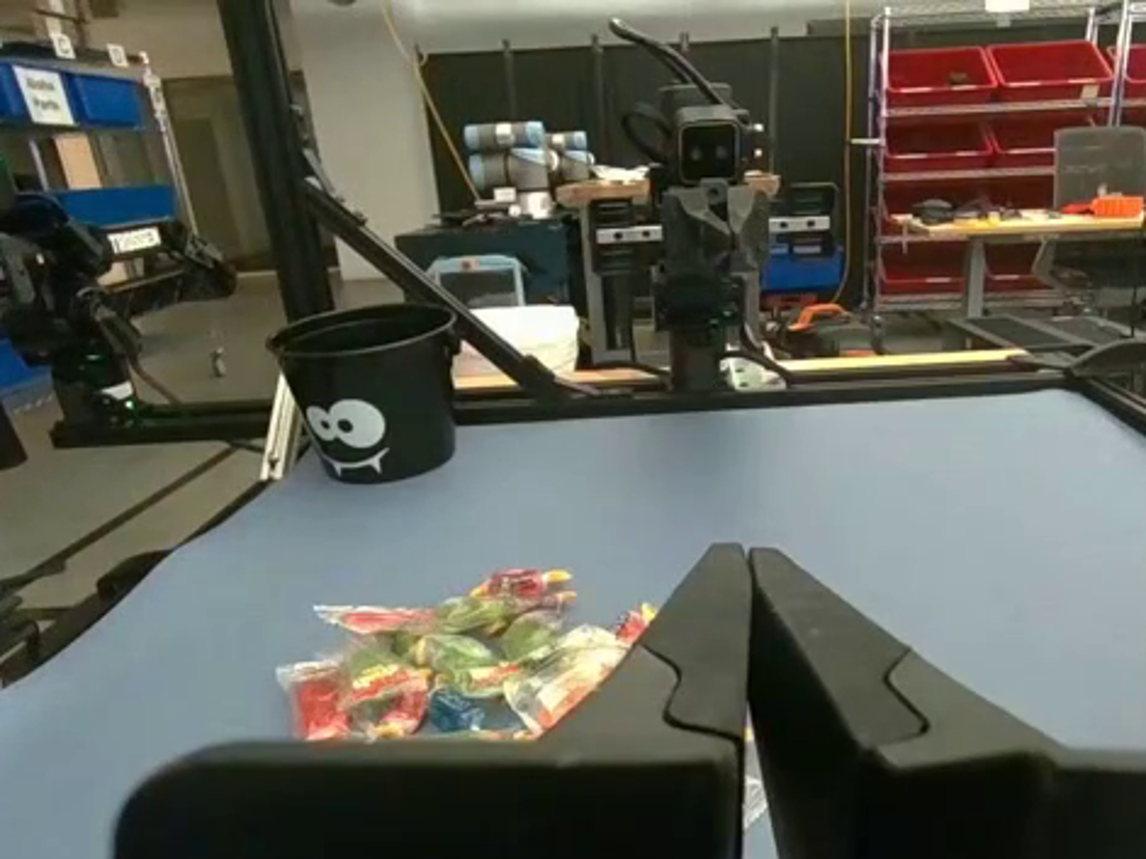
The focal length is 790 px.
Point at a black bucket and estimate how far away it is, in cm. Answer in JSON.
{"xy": [363, 356], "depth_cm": 58.7}
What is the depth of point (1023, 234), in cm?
335.6
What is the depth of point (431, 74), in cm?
379.5
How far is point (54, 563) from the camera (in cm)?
237.2
